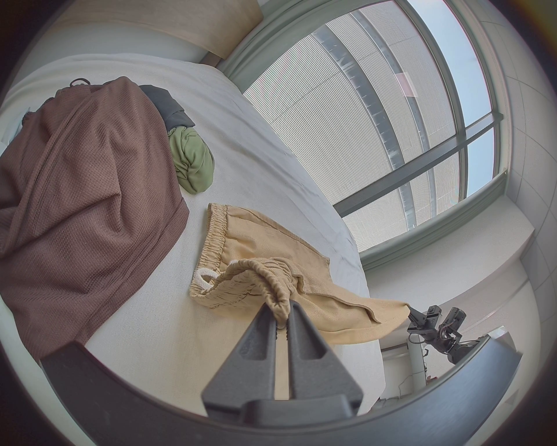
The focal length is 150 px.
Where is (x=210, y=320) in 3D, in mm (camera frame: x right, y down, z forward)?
(-91, 129, 169)

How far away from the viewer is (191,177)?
22.4cm

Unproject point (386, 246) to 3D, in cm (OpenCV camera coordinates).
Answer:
(129.3, 28.1, 154.9)

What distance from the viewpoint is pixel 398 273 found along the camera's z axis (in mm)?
1545

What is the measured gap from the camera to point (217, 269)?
0.633 ft

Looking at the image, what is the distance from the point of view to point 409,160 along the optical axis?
3.621 ft

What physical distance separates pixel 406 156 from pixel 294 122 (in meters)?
1.104

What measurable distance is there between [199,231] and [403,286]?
2198mm

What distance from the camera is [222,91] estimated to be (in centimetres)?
54.9

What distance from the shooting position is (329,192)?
4.679 ft

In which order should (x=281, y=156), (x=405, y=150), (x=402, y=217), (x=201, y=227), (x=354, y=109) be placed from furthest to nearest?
(x=402, y=217) > (x=405, y=150) > (x=354, y=109) > (x=281, y=156) > (x=201, y=227)

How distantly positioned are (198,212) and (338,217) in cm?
125.7

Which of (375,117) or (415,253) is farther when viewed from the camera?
(415,253)

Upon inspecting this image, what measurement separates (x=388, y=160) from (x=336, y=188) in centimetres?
58.3

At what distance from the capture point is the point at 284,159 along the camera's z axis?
2.540 ft

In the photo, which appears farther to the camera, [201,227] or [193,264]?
[201,227]

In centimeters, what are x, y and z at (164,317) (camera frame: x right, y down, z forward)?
(-13.0, 10.8, 12.8)

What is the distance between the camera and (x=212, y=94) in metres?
0.447

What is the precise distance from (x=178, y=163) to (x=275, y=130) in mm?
1074

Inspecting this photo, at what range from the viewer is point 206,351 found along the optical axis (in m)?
0.142

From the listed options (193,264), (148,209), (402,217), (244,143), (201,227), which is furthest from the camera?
(402,217)

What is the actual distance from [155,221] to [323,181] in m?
1.379

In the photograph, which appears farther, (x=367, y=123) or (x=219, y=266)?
(x=367, y=123)
